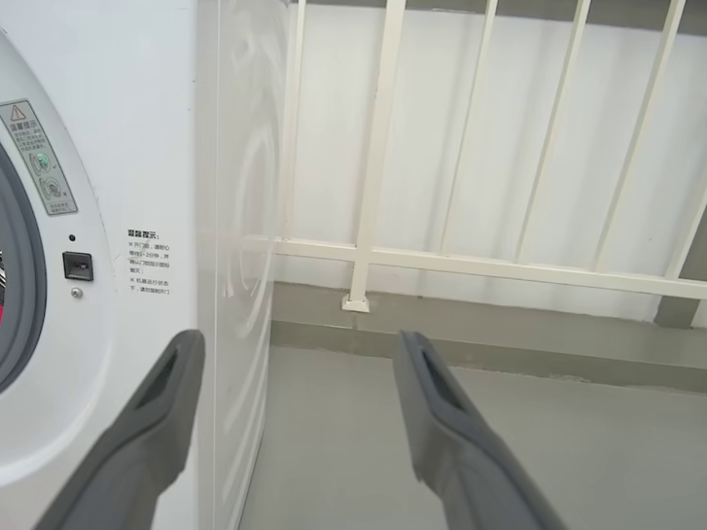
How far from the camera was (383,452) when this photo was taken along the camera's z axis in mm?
880

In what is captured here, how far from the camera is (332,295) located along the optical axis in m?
1.372

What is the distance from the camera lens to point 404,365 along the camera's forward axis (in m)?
0.105

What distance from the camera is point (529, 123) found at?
50.08 inches

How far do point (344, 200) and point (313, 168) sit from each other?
0.117 metres

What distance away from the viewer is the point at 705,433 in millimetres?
1091

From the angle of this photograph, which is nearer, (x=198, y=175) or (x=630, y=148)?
(x=198, y=175)

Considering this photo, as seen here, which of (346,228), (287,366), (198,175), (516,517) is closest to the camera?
(516,517)

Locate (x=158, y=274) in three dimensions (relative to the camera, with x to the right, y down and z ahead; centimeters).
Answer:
(-13.8, 0.6, 32.0)

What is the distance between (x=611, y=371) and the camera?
124.0 cm

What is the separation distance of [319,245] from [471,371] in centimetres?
50.1

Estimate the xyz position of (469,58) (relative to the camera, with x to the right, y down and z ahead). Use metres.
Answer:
(0.268, -0.494, 1.233)

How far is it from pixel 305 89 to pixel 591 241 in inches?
33.07

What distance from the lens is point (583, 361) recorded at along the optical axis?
1234mm

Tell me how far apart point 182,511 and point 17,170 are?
0.308m

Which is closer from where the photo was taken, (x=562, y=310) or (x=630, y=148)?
(x=630, y=148)

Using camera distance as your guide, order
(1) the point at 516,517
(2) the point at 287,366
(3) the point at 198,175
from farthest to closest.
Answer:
1. (2) the point at 287,366
2. (3) the point at 198,175
3. (1) the point at 516,517

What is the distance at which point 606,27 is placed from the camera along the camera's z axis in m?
1.217

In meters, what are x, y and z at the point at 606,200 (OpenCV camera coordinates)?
(0.632, -0.160, 1.324)

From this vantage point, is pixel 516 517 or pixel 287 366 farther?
pixel 287 366

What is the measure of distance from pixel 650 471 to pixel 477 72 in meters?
0.916

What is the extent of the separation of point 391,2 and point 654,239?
3.037 ft

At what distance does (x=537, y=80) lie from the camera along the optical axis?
1247 millimetres
